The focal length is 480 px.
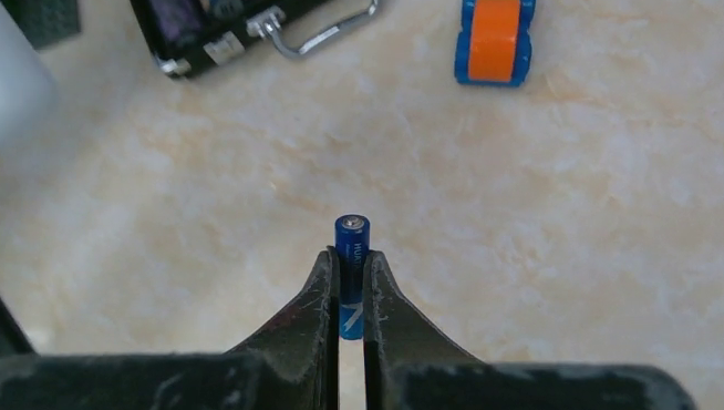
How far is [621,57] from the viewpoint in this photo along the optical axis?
0.37 metres

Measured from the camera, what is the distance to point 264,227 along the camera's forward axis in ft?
1.30

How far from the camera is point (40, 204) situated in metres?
0.45

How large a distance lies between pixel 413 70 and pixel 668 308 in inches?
10.26

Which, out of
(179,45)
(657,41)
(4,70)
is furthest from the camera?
(179,45)

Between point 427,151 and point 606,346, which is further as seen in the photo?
point 427,151

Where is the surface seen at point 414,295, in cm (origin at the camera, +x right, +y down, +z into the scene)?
(3.9, 6.7, 35.9)

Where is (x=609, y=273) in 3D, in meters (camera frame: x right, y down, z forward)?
(0.175, 0.048, 0.336)

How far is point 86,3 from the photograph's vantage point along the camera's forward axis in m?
0.49

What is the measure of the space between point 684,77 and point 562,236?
0.16 m

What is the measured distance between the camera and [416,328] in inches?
3.47

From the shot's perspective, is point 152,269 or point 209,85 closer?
point 152,269

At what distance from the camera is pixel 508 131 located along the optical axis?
1.227 feet

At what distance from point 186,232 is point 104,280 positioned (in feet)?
0.28

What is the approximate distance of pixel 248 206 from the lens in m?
0.40

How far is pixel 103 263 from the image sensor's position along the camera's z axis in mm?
418

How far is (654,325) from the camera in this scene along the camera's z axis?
323 mm

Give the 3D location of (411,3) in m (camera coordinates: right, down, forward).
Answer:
(0.043, -0.178, 0.418)

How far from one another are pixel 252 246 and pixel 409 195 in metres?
0.13

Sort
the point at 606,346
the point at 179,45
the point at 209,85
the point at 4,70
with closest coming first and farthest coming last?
the point at 4,70, the point at 606,346, the point at 179,45, the point at 209,85

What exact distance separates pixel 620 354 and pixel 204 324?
1.014 feet

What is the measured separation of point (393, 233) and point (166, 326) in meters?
0.20

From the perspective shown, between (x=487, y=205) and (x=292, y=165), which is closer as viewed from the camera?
(x=487, y=205)
